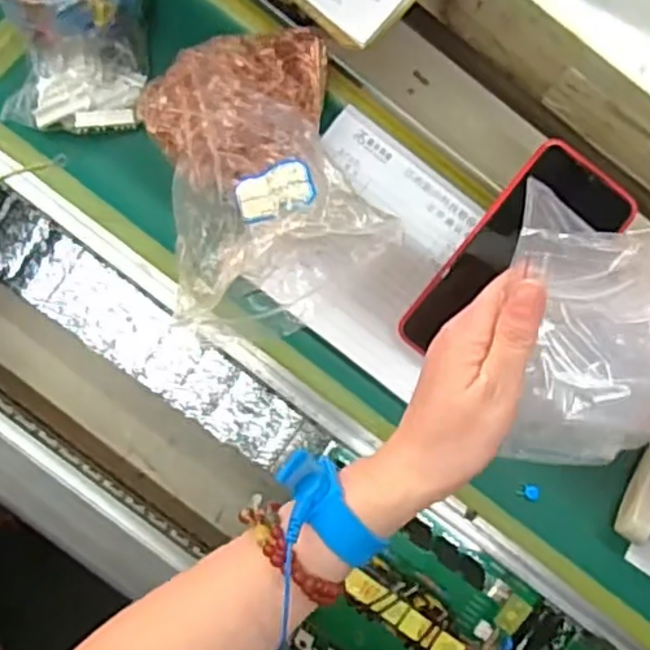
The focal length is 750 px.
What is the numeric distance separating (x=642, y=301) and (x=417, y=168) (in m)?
0.231

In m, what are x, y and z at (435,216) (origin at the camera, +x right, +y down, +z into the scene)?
(0.077, -0.076, 0.524)

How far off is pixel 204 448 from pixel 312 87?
1.020ft

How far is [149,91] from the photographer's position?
495mm

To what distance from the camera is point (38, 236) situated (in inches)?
24.12

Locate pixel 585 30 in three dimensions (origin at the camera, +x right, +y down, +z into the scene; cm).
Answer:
(17.5, -19.7, 50.6)

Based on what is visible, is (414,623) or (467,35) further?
(467,35)

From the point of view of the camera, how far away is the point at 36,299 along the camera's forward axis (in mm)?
615

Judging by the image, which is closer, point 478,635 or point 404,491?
point 404,491

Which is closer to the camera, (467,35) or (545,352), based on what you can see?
(545,352)

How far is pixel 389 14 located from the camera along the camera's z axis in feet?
1.340

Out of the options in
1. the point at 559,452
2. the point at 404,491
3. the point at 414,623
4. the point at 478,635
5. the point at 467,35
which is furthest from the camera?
the point at 467,35

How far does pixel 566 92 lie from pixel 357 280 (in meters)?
0.226

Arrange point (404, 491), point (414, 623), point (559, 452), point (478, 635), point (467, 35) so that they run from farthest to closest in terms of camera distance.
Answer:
point (467, 35) > point (478, 635) > point (414, 623) > point (559, 452) > point (404, 491)

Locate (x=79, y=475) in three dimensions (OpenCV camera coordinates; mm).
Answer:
(-168, 104, 517)

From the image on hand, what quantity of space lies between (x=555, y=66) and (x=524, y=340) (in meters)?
0.305

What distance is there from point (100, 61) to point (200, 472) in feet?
1.072

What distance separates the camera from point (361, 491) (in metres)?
0.346

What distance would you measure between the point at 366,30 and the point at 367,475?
0.235 m

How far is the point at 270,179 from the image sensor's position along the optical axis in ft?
1.333

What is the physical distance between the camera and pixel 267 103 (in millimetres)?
425

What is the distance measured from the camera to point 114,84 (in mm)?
503

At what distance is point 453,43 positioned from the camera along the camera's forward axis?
0.622 meters
